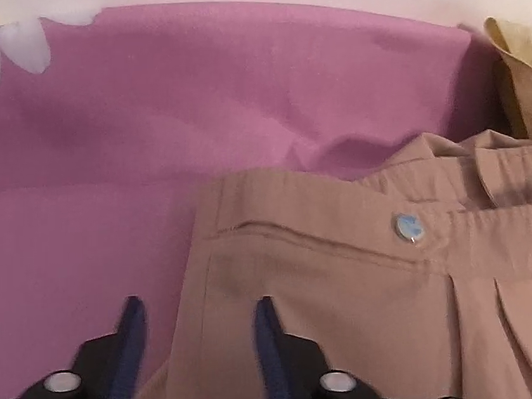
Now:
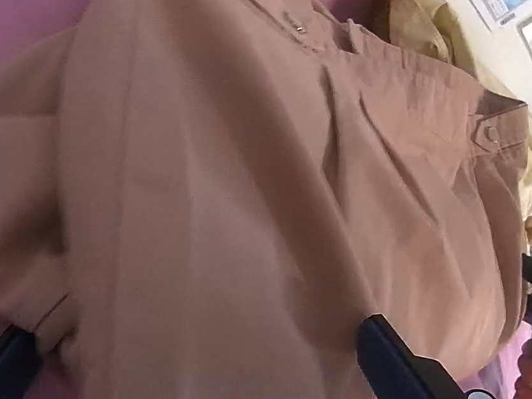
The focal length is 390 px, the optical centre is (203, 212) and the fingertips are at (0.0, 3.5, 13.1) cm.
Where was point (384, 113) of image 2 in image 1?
[525, 293]
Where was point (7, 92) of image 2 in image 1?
out of view
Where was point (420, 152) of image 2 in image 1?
out of view
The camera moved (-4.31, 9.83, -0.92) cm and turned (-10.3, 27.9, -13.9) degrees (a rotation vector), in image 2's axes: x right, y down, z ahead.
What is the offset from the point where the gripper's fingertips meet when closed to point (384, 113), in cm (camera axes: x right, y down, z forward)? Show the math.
Same point in image 1: (525, 293)
Lens distortion: too large to triangulate
Depth ≈ 20.5 cm
Right of the camera ≈ 10.5 cm
Down from the camera ≈ -5.8 cm
From the fingertips = (right, down, depth) − fingertips = (10.5, -5.8, 20.5) − (0.0, 3.5, 13.1) = (10.5, -9.3, 7.4) cm
Would the fingertips close on that exact spot? no
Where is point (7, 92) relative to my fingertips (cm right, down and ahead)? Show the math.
Same point in image 1: out of view, so can't triangulate
Depth ≈ 12.0 cm
Right of the camera ≈ -6.9 cm
Down from the camera ≈ -4.2 cm
From the fingertips = (right, down, depth) − fingertips = (-6.9, -4.2, 12.0) − (0.0, 3.5, 13.1) = (-6.9, -7.7, -1.1) cm
Would the fingertips close on that exact spot? no
